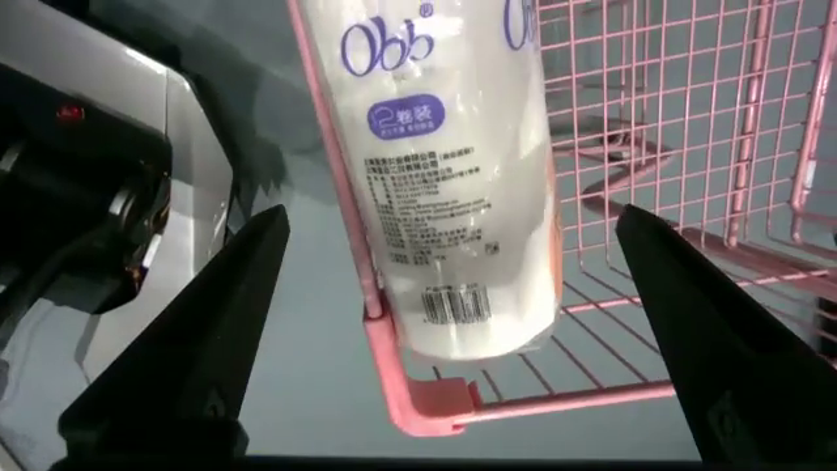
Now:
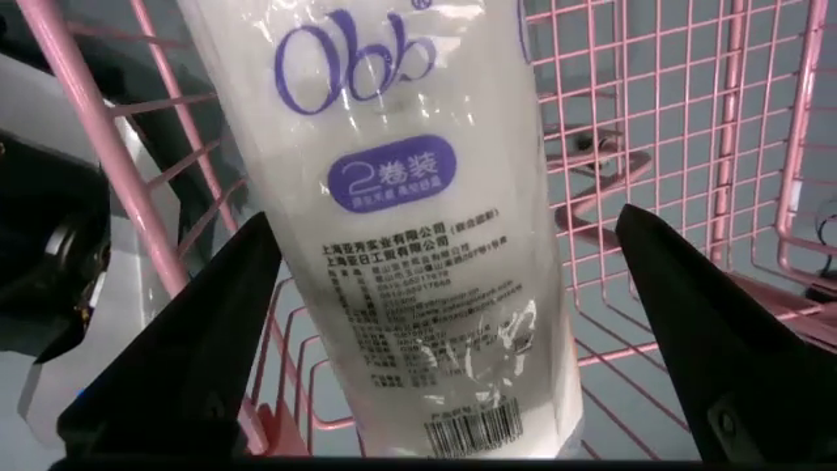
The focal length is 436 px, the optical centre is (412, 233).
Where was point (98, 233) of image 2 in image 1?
[150, 200]
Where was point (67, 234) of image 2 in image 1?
[128, 197]
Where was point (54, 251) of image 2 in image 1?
[116, 212]
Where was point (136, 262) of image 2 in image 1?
[190, 224]
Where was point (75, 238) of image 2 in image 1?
[134, 202]
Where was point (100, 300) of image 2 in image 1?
[154, 260]
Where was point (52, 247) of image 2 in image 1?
[115, 208]
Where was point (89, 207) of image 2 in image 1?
[150, 172]
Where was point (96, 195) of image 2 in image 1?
[158, 160]
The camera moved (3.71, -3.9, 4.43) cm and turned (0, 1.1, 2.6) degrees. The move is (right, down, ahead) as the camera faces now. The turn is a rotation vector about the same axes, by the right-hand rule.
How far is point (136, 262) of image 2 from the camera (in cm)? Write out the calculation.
Match in image 1: (190, 224)
Lens distortion: small
Without the rotation = (190, 224) rotated by (0, -1.1, -2.6) degrees = (179, 234)
Parallax in x = 179 − 136 = 43 px
Pixels from centre = 179 − 412 = -233 px
Depth = (focal length × move right − pixels from centre × move ahead) ÷ parallax = (436 × 3.71 − (-233) × 4.43) ÷ 43 = (1617.56 − (-1032.19)) ÷ 43 = 2649.75 ÷ 43 = 61.6 cm
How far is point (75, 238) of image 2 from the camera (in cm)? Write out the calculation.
Match in image 1: (134, 202)
Lens distortion: small
Without the rotation = (134, 202) rotated by (0, -1.1, -2.6) degrees = (121, 215)
Parallax in x = 121 − 75 = 46 px
Pixels from centre = 121 − 412 = -291 px
Depth = (focal length × move right − pixels from centre × move ahead) ÷ parallax = (436 × 3.71 − (-291) × 4.43) ÷ 46 = (1617.56 − (-1289.13)) ÷ 46 = 2906.69 ÷ 46 = 63.2 cm
